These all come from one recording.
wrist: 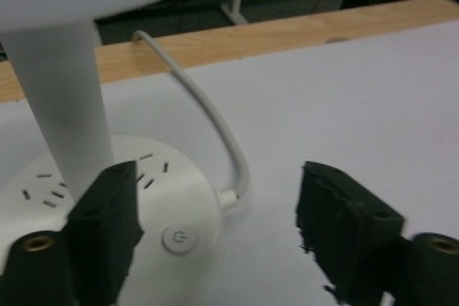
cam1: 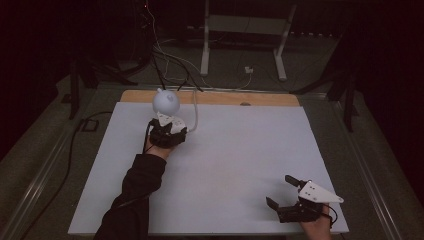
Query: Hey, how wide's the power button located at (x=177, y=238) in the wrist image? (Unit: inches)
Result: 0.6
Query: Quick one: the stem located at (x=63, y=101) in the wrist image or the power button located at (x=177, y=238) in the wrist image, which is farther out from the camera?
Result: power button
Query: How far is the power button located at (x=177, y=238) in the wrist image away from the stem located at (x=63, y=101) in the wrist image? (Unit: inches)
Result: 3.2
